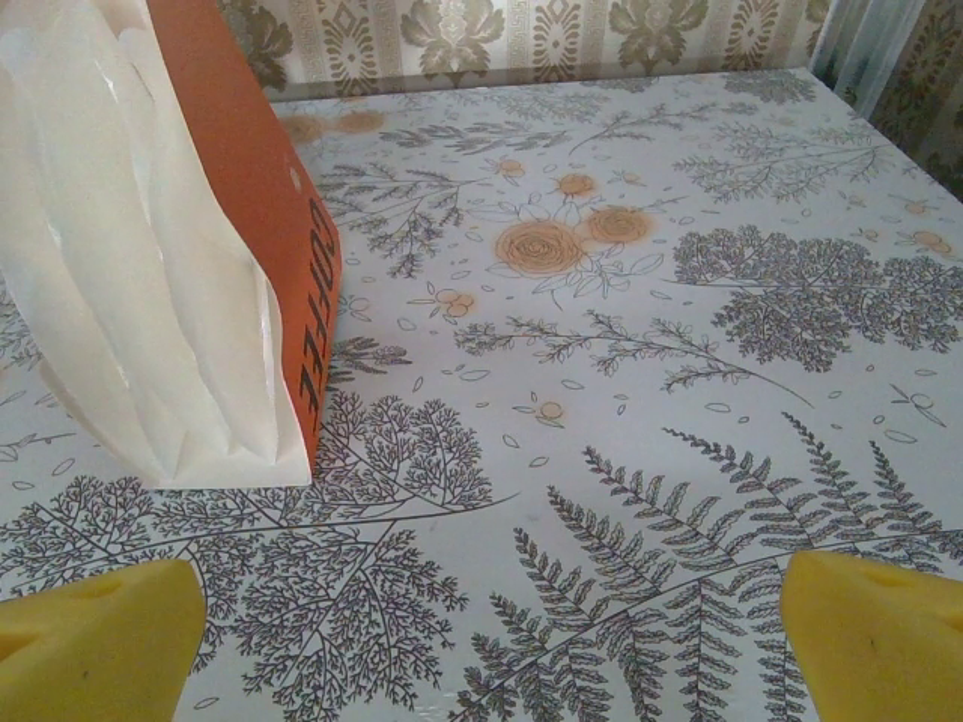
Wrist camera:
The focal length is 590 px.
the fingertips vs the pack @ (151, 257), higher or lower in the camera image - lower
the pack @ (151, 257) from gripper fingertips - 122 millimeters
